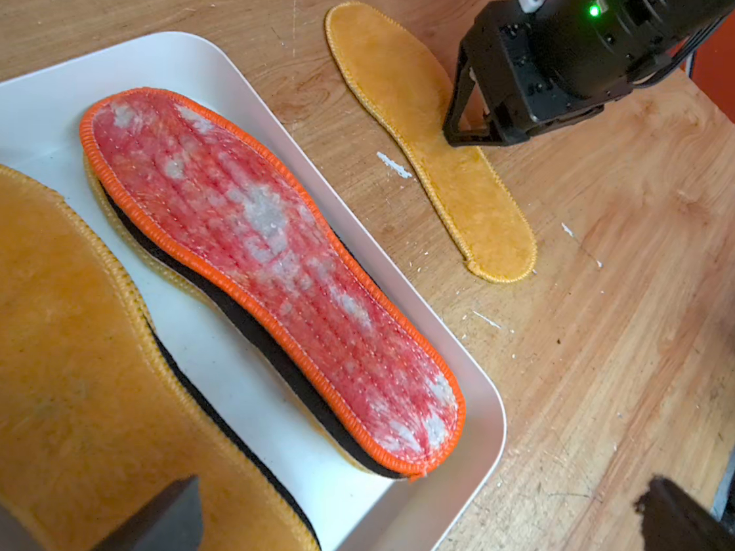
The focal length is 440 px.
**Question:** Which is horizontally closer to the image's right edge, the mottled red-white insole at (268, 277) or the amber insole at (3, 331)?
A) the amber insole
B) the mottled red-white insole
**Answer:** B

**Question:** To carry something from the mottled red-white insole at (268, 277) over to the amber insole at (3, 331), which direction in the camera image does the arm travel, left or right?
A) right
B) left
**Answer:** B

